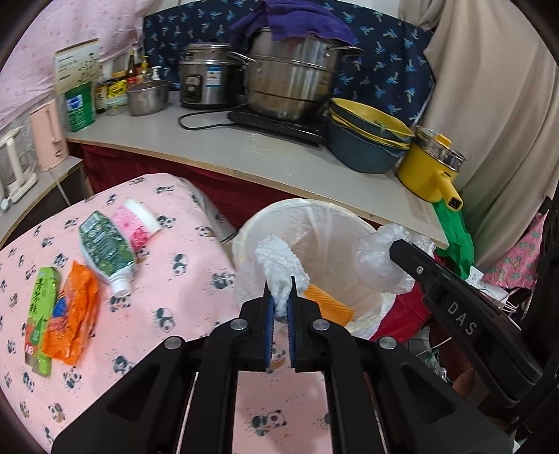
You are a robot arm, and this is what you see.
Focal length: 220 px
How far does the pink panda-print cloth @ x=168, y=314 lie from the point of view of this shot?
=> Depth: 8.5 inches.
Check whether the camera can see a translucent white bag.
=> yes
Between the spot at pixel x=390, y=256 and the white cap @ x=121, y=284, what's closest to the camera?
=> The nearer one is the spot at pixel x=390, y=256.
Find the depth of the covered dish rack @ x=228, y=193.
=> I can't spot any covered dish rack.
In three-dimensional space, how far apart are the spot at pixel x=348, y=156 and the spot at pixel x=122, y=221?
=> Close to 19.1 inches.
